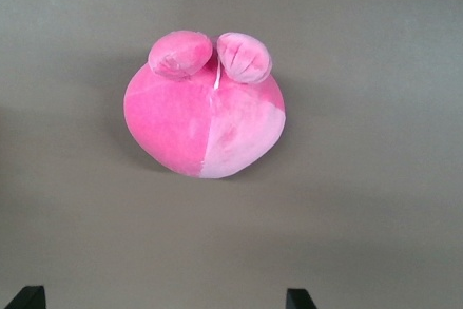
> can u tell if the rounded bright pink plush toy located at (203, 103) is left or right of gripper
Right, no doubt.
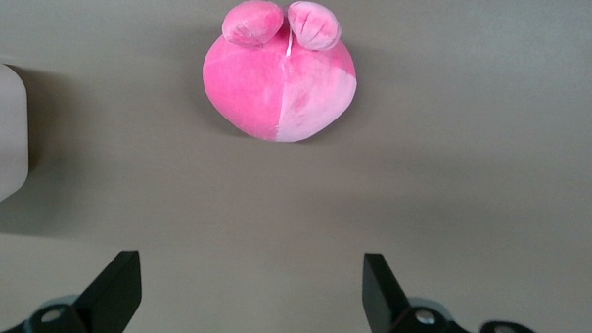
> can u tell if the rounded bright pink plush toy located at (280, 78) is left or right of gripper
Right, no doubt.
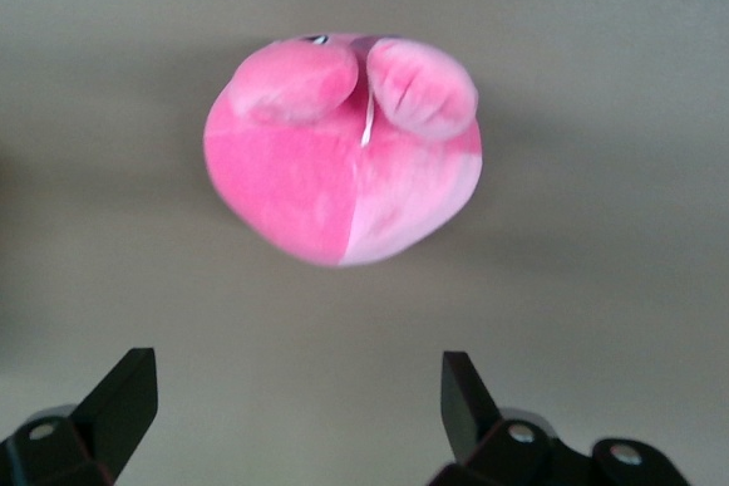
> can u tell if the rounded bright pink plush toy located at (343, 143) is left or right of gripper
Right, no doubt.
